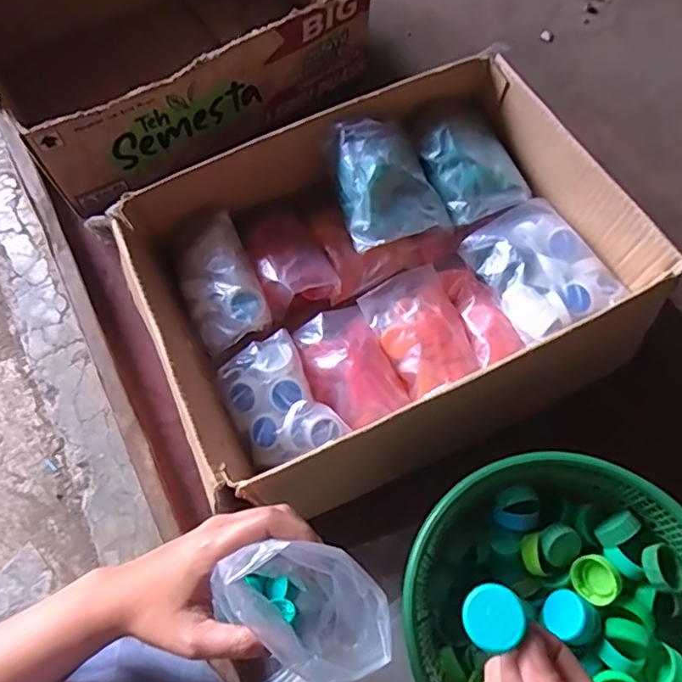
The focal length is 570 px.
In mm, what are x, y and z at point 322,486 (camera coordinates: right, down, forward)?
(-14, 107, 421)

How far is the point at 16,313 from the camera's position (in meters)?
1.369

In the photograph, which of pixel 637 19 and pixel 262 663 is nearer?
pixel 262 663

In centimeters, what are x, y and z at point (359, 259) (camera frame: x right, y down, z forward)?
(1.6, -7.3, 50.8)

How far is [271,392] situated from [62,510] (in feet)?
3.193

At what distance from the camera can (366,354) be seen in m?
0.469

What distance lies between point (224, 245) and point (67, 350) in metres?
0.992

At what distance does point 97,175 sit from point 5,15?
0.715 ft

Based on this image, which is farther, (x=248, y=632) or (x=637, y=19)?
(x=637, y=19)

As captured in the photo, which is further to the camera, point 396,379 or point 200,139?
point 200,139

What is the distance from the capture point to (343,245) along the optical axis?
0.511 m

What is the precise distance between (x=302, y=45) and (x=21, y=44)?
328 millimetres

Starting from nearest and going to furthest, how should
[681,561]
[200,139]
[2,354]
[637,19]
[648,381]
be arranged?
1. [681,561]
2. [648,381]
3. [200,139]
4. [637,19]
5. [2,354]

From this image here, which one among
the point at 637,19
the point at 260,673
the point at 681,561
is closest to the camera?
the point at 681,561

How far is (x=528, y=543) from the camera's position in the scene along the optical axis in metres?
0.407

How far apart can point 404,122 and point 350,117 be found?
0.169 ft

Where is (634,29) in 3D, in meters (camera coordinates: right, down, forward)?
(0.339, -0.360, 0.658)

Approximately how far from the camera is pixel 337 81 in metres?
0.632

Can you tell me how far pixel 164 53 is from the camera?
729 millimetres

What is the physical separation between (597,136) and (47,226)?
573 mm

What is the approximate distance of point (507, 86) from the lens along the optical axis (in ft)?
1.616

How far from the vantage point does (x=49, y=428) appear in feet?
4.124

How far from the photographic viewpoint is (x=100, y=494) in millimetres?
1200
